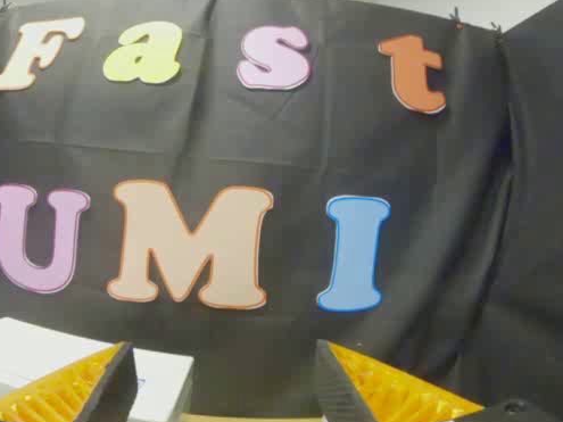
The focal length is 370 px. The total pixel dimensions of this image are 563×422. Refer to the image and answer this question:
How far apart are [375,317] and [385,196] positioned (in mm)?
327

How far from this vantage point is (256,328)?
77.6 centimetres

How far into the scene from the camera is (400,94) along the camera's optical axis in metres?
0.85

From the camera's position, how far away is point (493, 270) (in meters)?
0.84

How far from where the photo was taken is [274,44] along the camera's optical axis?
2.764 feet

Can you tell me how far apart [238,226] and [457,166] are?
58.2 cm

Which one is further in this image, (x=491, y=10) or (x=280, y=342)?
(x=491, y=10)

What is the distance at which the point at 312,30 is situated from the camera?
0.86 m

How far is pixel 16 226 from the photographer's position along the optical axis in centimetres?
71.7

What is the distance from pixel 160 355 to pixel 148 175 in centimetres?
44.6

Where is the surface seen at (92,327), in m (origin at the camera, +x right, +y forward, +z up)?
(-0.434, 0.729, -0.321)

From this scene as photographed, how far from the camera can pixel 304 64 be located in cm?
84.5

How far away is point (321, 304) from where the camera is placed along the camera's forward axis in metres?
0.80

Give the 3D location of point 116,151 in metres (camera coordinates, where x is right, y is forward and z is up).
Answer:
(-0.383, 0.772, 0.156)

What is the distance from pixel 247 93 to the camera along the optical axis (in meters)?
0.82

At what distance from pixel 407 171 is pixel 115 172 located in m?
0.70

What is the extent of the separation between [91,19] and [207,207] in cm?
71.7

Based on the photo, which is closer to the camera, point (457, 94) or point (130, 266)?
point (130, 266)

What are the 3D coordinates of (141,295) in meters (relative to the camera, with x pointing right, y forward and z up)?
(-0.308, 0.750, -0.220)

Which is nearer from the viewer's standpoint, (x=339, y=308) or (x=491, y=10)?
(x=339, y=308)

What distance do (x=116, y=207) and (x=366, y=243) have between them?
0.58 metres
